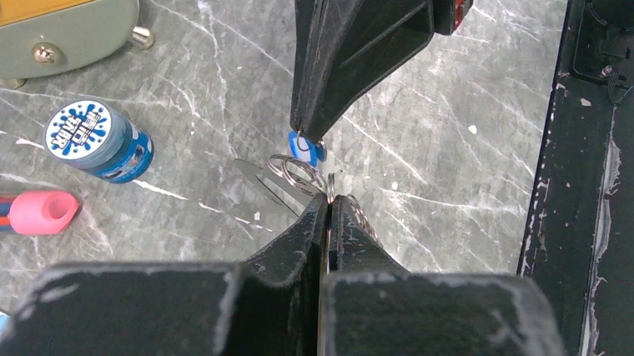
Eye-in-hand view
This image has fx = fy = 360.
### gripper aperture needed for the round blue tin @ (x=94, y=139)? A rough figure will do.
About 0.06 m

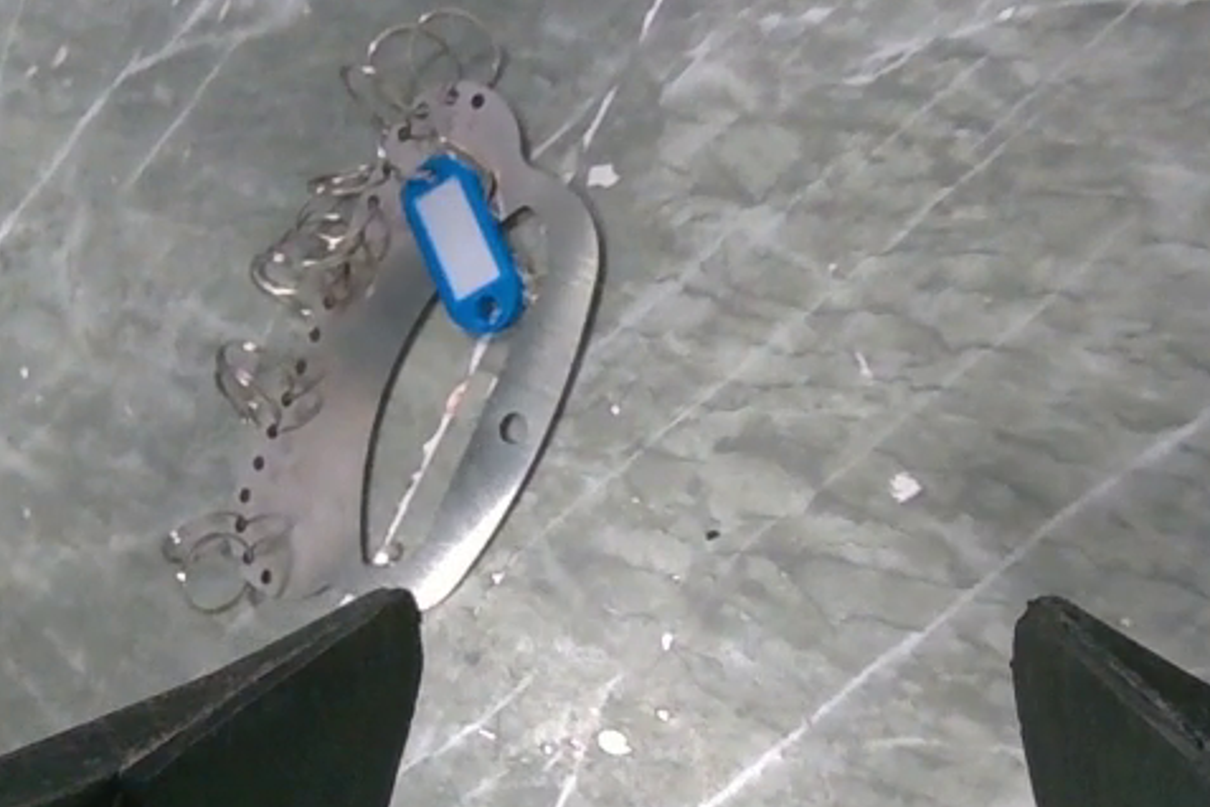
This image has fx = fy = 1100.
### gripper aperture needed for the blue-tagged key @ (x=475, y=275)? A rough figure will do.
About 0.02 m

